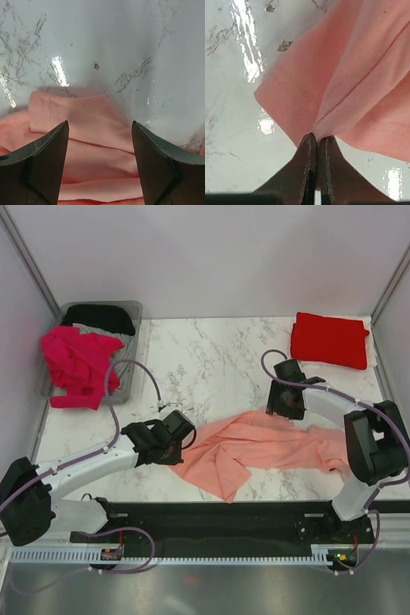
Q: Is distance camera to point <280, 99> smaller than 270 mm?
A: Yes
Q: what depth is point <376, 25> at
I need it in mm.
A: Roughly 148 mm
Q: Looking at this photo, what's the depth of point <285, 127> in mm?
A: Roughly 206 mm
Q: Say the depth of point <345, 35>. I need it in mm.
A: Roughly 179 mm
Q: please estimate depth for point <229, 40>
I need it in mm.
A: Roughly 190 mm
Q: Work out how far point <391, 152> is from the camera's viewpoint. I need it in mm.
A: Roughly 215 mm
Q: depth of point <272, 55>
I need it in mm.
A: Roughly 194 mm
